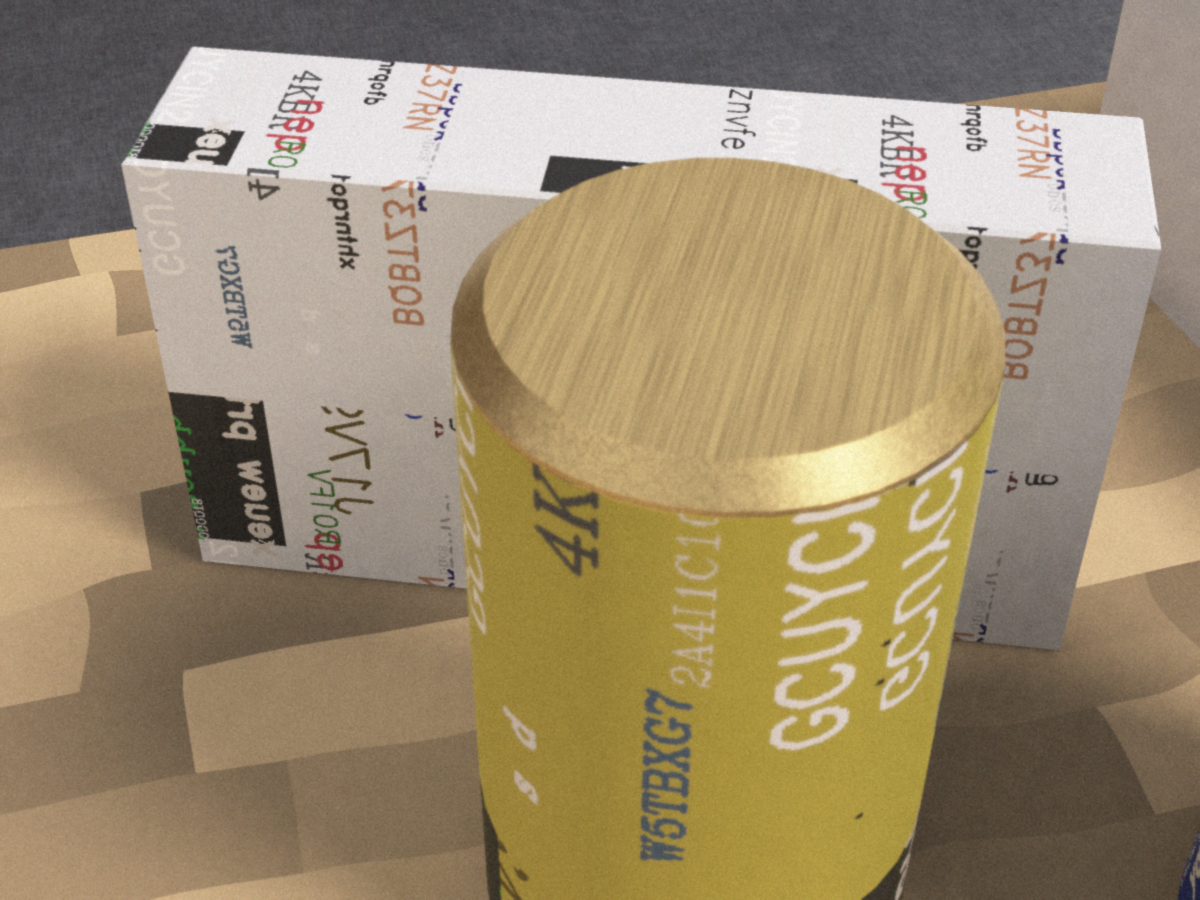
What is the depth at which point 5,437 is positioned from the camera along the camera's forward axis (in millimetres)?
381

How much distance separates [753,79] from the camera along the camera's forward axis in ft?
6.500

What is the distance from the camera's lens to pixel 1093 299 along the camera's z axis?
11.18 inches

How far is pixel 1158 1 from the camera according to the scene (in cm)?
38.7

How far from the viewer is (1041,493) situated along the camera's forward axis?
31.2cm

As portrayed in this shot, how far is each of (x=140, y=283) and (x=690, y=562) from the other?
25.2cm

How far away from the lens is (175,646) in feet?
1.110

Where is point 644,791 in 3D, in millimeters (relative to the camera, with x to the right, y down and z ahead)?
(6, 43, 230)

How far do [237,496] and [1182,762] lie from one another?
17.5 centimetres

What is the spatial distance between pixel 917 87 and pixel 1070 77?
0.169 m

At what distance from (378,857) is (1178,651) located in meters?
0.150

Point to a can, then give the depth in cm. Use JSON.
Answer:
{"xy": [715, 529], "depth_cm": 19.7}

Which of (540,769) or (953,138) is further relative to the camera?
(953,138)

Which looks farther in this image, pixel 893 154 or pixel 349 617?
pixel 349 617

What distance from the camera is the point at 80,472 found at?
14.69 inches

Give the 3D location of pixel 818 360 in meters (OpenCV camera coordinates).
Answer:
(0.025, -0.010, 0.208)

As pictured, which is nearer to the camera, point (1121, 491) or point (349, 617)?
point (349, 617)

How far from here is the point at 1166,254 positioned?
1.333 ft
